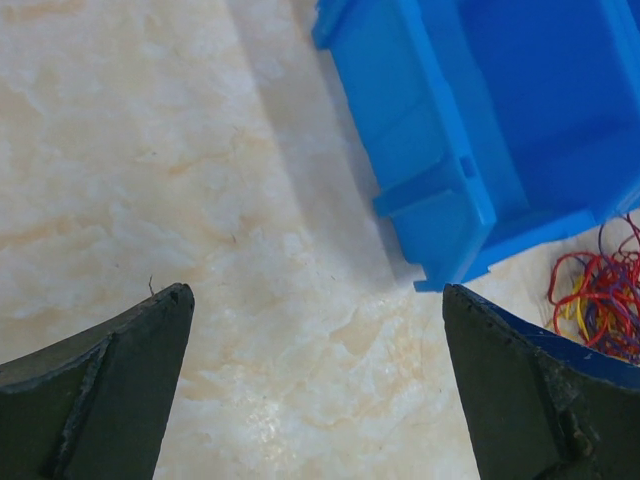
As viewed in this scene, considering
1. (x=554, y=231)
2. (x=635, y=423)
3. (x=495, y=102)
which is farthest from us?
(x=495, y=102)

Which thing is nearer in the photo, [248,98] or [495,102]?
[248,98]

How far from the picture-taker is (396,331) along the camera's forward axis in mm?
320

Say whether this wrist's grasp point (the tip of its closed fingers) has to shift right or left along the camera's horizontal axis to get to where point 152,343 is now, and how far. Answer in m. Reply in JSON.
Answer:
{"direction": "left", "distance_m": 0.043}

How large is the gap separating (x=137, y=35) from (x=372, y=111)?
0.170m

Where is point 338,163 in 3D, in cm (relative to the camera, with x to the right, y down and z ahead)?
(1.4, -5.7, 32.3)

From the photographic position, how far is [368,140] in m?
0.319

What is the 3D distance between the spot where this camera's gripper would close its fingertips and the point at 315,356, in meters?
0.163

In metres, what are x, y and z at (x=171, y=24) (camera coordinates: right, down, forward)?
(-0.105, -0.151, 0.300)

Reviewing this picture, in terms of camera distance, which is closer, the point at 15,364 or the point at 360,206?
the point at 15,364

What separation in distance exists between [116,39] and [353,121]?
17.5 cm

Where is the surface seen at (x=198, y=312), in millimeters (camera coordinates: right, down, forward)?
(-80, 47, 282)

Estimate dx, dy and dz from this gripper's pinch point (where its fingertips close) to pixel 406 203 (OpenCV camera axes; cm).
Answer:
(5.7, -4.3, 12.8)

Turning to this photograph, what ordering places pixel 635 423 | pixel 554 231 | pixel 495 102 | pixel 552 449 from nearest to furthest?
pixel 635 423, pixel 552 449, pixel 554 231, pixel 495 102

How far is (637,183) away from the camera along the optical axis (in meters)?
0.281

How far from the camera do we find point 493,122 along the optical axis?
14.40 inches

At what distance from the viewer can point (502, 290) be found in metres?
0.351

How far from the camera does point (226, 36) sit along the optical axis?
311 millimetres

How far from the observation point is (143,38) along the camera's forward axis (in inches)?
11.56

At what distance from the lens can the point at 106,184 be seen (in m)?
0.275

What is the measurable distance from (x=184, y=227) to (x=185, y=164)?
0.141 feet

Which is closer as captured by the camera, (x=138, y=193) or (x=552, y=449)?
(x=552, y=449)

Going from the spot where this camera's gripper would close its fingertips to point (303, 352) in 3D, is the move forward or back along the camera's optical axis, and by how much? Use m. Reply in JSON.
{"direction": "forward", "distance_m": 0.149}

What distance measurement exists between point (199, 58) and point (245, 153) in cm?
7.5

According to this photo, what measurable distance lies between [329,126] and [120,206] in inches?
6.21

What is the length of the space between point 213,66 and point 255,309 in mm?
174

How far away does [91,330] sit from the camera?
0.102 meters
